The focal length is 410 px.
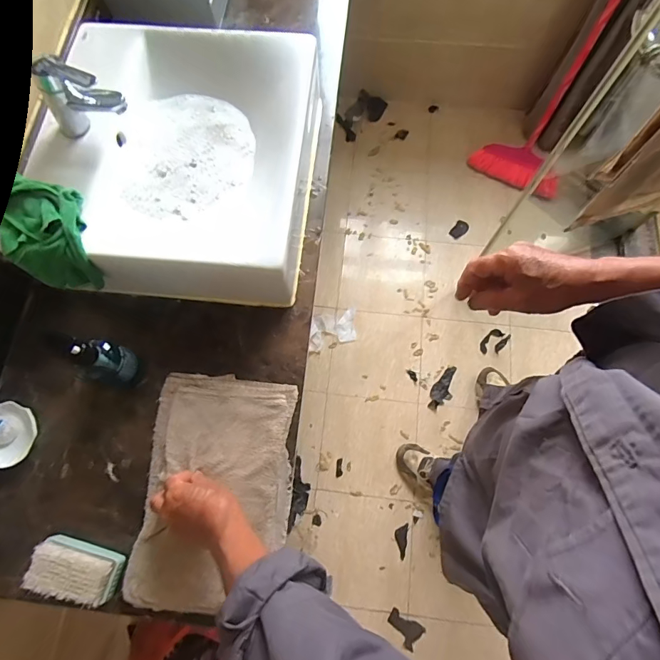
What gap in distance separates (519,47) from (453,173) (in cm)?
46.2

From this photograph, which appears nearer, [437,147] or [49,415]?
[49,415]

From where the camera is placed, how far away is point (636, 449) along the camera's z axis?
0.645ft

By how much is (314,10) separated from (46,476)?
1.102 meters

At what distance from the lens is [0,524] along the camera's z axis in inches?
25.97

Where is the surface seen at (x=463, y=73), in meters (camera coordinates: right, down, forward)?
(0.500, -0.961, 1.517)

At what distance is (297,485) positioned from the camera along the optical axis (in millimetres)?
1315

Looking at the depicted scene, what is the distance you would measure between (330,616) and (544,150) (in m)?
1.749

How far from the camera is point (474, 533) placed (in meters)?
0.484

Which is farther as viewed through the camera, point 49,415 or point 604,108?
point 604,108

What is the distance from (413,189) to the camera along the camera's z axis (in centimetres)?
155.4

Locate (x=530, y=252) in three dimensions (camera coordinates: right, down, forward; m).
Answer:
(0.224, -0.086, 0.453)

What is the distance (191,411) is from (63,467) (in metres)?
0.237

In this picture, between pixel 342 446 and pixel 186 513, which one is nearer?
pixel 186 513

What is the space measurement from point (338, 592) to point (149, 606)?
821 mm

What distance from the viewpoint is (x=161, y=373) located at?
69.9cm

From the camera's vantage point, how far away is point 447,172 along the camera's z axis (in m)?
1.572

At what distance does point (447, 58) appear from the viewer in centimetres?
147.0

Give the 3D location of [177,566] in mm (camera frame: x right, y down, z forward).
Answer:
(-226, 351, 602)

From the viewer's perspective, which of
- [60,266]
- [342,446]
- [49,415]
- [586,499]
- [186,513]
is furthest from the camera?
[342,446]

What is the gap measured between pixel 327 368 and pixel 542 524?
117.7 cm

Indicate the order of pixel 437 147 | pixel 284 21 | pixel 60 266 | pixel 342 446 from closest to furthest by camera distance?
pixel 60 266 → pixel 284 21 → pixel 342 446 → pixel 437 147

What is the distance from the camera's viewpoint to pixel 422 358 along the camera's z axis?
139.7 centimetres
